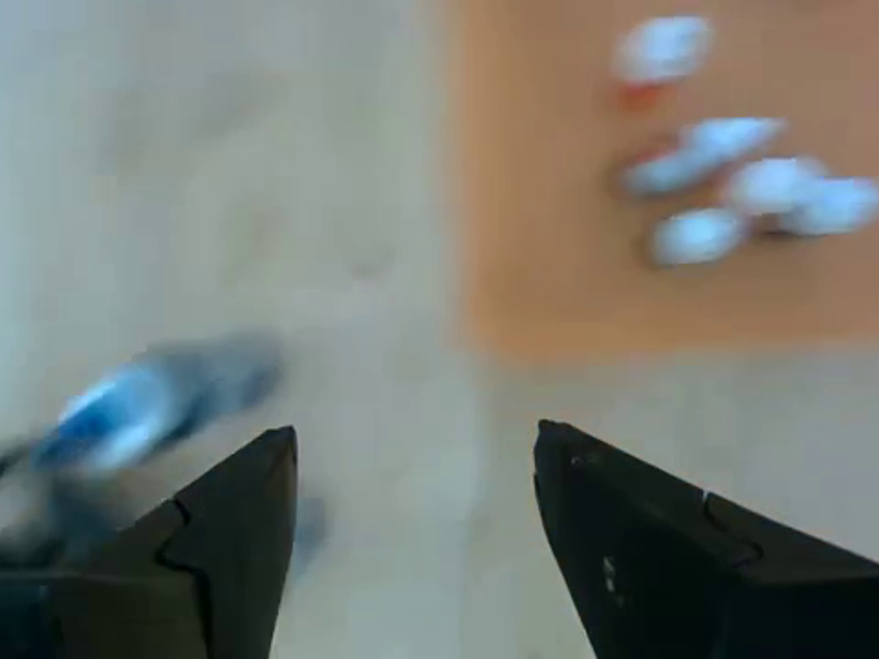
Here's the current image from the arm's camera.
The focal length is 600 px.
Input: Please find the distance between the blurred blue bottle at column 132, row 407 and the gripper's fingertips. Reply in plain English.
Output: roughly 12.1 cm
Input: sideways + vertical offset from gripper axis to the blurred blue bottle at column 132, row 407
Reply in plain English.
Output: You'd move 8.5 cm left and 3.4 cm down.
